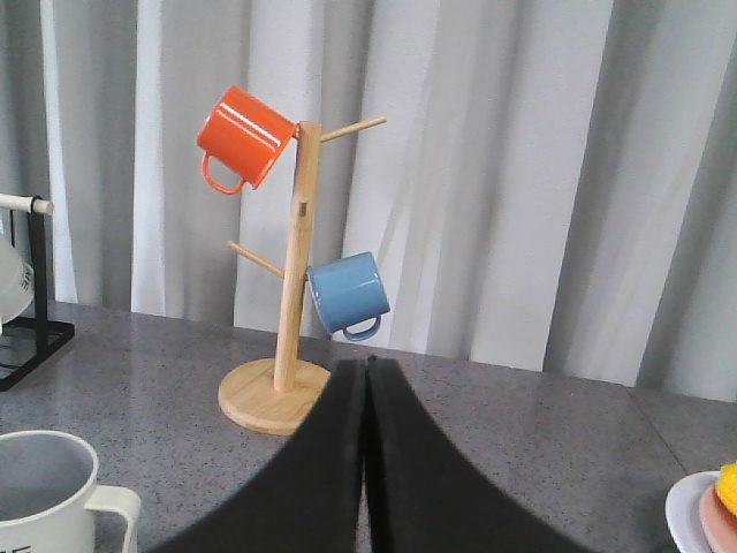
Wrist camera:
Depth reading at the surface at (x=154, y=192)?
=> About 0.689 metres from the camera.
how far away is the surface at (x=630, y=176) from the camera in this shot
=> Somewhere near 0.648 metres.
Estimate how far from the lens the surface at (x=709, y=535) is.
=> Looks like 0.433 metres.
Tell me the distance from the viewpoint to the surface at (x=264, y=349).
=> Approximately 0.687 metres.
From where this photo was taken, how far away is the surface at (x=492, y=378)?
=> 0.698 metres or so.
What's the distance from my viewpoint to the surface at (x=386, y=17)?
=> Looks like 0.629 metres.
